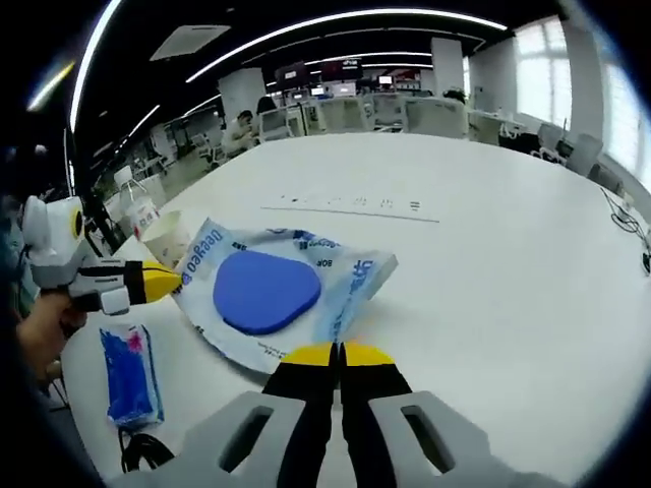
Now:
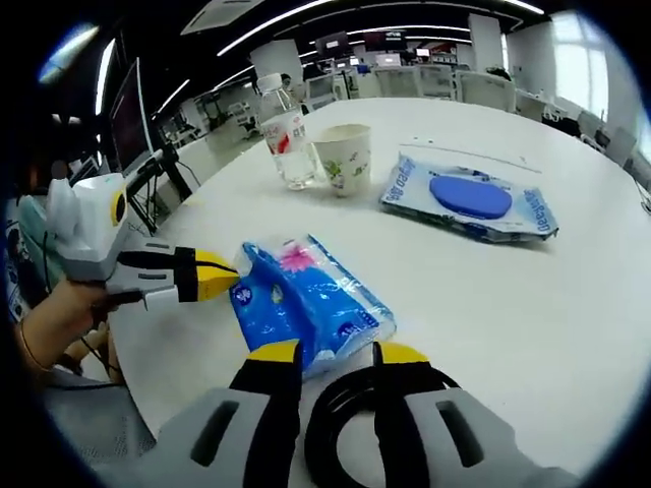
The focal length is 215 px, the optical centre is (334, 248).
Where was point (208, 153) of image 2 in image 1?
[160, 188]
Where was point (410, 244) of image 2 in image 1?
[189, 342]
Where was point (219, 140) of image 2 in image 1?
[183, 171]
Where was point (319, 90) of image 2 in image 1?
[273, 124]
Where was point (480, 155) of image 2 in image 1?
[346, 211]
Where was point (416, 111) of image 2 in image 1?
[321, 153]
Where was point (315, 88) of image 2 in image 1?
[269, 122]
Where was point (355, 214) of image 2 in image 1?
[173, 302]
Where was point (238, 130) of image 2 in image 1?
[201, 161]
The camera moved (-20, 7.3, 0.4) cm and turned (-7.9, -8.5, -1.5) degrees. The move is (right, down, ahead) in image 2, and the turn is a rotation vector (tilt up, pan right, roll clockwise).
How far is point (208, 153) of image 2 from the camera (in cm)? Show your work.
Same point in image 1: (160, 188)
Lens distortion: too large to triangulate
Depth by eye ~ 155.8 cm
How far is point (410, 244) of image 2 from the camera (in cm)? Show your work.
Same point in image 1: (189, 342)
Lens distortion: too large to triangulate
Depth by eye ~ 19.9 cm
